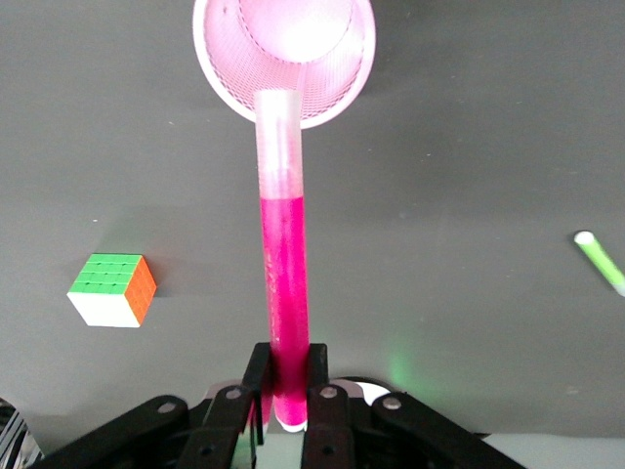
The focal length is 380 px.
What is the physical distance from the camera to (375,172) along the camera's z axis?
13.85 inches

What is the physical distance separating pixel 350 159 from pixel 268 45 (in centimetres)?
11.8

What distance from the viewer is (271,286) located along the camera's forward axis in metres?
0.137

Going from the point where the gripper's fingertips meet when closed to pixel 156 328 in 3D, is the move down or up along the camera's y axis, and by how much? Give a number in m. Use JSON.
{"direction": "down", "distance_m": 0.067}

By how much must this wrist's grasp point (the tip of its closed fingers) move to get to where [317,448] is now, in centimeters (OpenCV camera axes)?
(1.1, -1.4, -7.8)

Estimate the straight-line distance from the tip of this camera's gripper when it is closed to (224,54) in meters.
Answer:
0.183

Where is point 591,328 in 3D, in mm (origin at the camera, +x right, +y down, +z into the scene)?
(374, 122, 508)

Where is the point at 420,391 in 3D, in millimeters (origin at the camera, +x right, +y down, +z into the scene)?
(180, 262, 646)

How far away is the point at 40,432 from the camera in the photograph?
835 millimetres

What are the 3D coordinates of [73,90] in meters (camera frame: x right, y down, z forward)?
(-0.198, -0.121, 0.307)

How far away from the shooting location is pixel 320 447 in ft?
0.285

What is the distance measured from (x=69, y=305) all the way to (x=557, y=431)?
895mm

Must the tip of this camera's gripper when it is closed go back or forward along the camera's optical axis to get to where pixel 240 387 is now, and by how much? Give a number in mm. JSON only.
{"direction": "back", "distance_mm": 42}

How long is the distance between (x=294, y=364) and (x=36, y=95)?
12.79 inches

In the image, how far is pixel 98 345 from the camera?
22.69 inches

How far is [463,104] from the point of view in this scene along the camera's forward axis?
30.5 centimetres

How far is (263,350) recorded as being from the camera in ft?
0.501

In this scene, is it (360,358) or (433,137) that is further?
(360,358)

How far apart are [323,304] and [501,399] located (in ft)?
1.330

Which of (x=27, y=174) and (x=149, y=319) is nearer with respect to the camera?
(x=27, y=174)

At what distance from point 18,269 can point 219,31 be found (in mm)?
428

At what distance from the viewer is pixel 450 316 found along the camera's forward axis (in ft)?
1.633

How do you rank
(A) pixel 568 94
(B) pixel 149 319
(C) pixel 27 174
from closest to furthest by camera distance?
(A) pixel 568 94, (C) pixel 27 174, (B) pixel 149 319

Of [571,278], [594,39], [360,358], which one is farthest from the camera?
[360,358]

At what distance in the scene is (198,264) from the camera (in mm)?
445

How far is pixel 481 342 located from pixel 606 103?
34.9cm

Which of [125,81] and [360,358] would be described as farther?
[360,358]
